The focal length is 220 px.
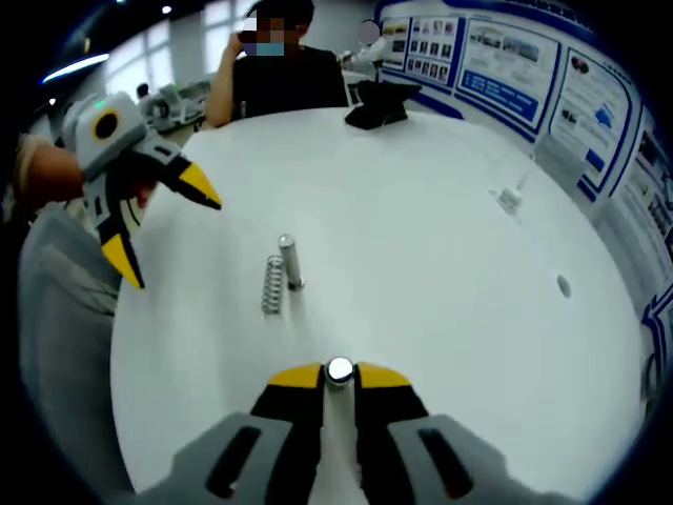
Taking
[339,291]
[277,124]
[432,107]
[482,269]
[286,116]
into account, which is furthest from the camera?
[432,107]

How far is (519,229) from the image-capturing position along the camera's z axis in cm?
26.7

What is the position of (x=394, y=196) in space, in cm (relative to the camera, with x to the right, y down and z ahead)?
(7.3, -8.4, 28.0)

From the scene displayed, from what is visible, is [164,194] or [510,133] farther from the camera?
[510,133]

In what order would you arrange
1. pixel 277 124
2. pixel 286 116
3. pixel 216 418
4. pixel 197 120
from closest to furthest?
1. pixel 216 418
2. pixel 277 124
3. pixel 286 116
4. pixel 197 120

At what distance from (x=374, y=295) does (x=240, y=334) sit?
119 mm

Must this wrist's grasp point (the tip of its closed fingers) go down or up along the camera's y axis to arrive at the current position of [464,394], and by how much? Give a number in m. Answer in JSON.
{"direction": "down", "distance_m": 0.048}

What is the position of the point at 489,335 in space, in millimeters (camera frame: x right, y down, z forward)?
(142, 72, 167)

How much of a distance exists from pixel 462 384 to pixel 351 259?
15.4 cm

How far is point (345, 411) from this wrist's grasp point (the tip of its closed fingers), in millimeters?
46

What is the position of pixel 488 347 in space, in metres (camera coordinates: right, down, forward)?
(0.137, 0.082, 0.159)

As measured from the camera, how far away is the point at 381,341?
165 mm

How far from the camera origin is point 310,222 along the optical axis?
9.44 inches

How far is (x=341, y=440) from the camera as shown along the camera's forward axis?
4.57 inches

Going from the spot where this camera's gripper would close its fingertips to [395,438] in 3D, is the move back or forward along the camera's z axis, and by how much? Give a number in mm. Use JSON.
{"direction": "back", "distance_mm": 81}

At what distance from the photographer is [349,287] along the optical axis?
0.19 metres

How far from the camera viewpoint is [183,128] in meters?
2.83

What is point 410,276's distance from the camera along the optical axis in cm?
20.4

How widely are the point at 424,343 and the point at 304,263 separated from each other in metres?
0.13

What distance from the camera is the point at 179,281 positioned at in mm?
183

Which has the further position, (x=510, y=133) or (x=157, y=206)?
(x=510, y=133)

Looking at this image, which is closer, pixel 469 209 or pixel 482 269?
pixel 482 269

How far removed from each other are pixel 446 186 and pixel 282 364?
1.084ft

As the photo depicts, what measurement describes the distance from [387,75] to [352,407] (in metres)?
4.42

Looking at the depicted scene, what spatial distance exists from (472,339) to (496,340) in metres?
0.03

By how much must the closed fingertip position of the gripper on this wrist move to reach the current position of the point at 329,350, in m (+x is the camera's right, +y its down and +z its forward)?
(-0.012, 0.008, 0.033)

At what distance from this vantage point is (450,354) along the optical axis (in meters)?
0.16
